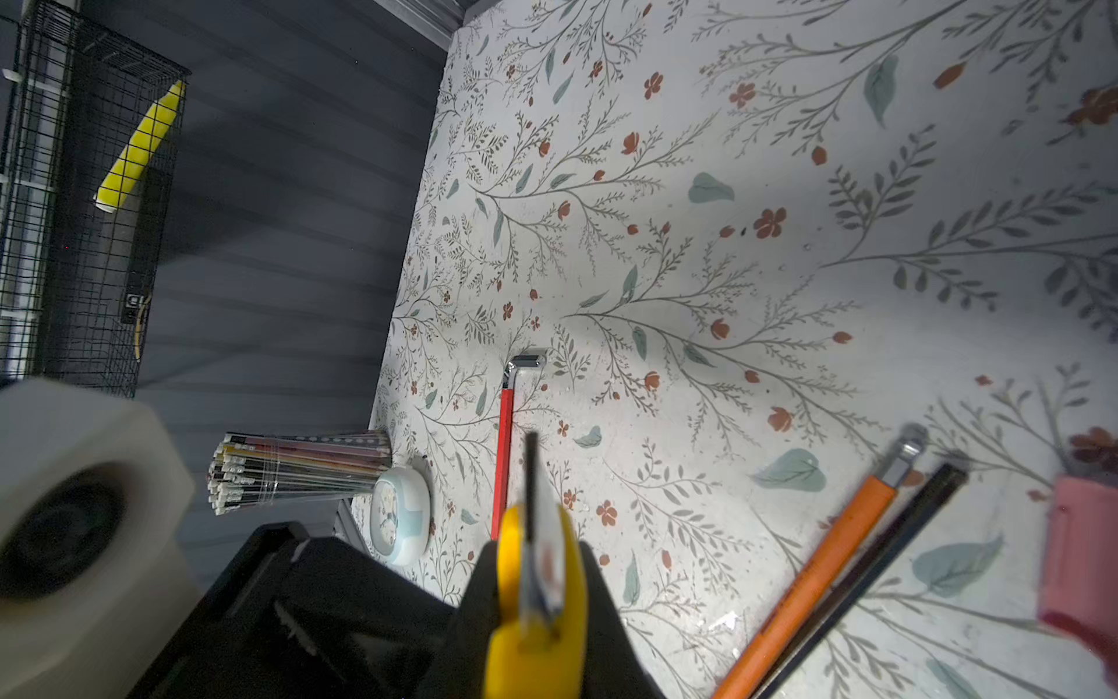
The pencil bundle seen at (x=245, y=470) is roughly 7.6 cm across.
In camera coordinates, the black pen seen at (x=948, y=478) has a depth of 15.3 cm.
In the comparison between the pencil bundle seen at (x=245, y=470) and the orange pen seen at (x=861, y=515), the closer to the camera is the orange pen.
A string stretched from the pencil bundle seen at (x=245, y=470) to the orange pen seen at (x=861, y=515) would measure 54.8 cm.
